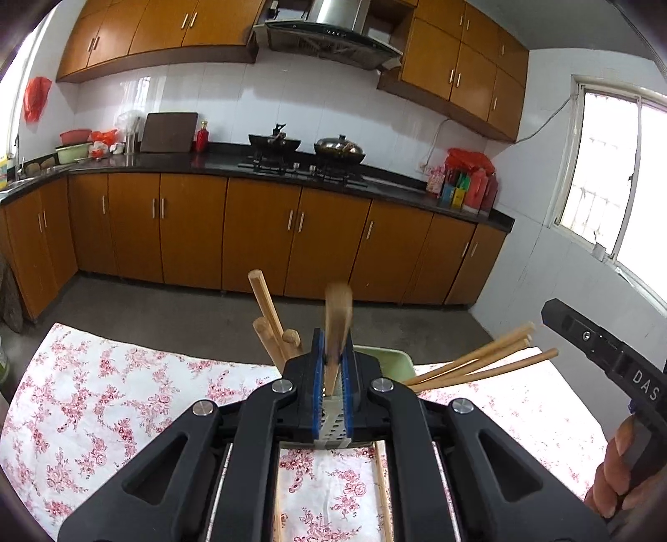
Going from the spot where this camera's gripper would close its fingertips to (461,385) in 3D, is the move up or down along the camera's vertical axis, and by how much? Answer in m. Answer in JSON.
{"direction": "down", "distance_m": 0.186}

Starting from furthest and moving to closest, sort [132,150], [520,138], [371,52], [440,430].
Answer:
[520,138] > [132,150] > [371,52] > [440,430]

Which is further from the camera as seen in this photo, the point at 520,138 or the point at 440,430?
the point at 520,138

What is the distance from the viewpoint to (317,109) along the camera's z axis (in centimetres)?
149.4

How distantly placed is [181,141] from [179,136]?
40 millimetres

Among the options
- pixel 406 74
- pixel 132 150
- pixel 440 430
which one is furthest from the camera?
pixel 132 150

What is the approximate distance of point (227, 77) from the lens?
125.1 cm

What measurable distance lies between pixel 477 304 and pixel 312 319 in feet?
4.519

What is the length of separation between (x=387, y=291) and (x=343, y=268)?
0.363 m

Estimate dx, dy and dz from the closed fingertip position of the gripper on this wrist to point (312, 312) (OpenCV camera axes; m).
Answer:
(-0.122, 0.212, 1.406)

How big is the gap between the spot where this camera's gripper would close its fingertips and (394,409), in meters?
0.068

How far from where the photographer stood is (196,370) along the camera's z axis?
319 millimetres

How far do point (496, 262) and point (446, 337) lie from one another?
2.404 feet

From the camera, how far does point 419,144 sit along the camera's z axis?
68.08 inches

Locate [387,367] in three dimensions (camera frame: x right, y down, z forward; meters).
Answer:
(0.060, 0.106, 0.265)

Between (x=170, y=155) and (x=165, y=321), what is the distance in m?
1.005

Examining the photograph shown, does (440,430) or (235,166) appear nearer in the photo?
(440,430)

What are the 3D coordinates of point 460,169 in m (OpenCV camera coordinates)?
(0.993, -0.786, 1.715)

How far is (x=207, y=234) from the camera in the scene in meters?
1.226

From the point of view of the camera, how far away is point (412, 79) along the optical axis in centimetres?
116.7

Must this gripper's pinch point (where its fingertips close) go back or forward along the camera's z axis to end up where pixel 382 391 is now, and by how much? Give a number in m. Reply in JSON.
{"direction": "back", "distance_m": 0.058}

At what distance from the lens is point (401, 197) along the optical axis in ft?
4.509

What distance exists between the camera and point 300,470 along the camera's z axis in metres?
0.237

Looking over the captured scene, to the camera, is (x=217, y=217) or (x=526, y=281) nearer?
(x=217, y=217)

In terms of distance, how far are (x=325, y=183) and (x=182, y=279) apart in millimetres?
976

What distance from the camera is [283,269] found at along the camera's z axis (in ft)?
4.662

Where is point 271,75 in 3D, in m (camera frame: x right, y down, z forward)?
(-0.409, -1.301, 1.310)
